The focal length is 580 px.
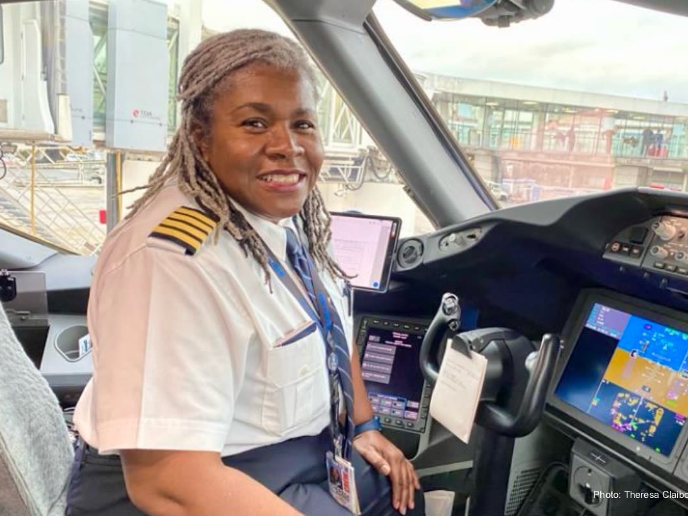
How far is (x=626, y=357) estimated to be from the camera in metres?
1.43

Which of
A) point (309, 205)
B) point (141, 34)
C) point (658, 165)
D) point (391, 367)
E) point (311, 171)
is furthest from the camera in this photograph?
point (141, 34)

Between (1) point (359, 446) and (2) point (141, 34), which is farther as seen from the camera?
(2) point (141, 34)

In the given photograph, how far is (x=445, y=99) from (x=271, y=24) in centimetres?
106

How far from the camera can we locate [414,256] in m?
1.86

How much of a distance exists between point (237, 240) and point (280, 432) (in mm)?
351

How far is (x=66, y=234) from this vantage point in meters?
2.40

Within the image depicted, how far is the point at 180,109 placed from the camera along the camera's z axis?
1.05 meters

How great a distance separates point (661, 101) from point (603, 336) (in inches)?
27.6

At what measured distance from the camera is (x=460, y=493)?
1.69 meters

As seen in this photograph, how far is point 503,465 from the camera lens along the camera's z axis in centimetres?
140

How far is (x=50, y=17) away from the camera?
2.19m

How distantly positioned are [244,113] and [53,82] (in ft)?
5.60

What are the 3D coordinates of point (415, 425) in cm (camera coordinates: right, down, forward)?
(23, 53, 182)

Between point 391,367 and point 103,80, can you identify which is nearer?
point 391,367

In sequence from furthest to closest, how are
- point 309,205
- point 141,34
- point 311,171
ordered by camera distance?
point 141,34
point 309,205
point 311,171

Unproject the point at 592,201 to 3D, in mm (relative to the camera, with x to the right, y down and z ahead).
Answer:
(550, -125, 1270)

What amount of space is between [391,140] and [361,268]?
1.75 ft

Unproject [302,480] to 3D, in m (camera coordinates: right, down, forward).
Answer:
(-0.08, 0.42, 1.10)

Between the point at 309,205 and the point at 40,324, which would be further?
the point at 40,324

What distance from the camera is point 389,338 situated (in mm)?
1943

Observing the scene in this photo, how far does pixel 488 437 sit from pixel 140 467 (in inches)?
33.1

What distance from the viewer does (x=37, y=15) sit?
2211 mm
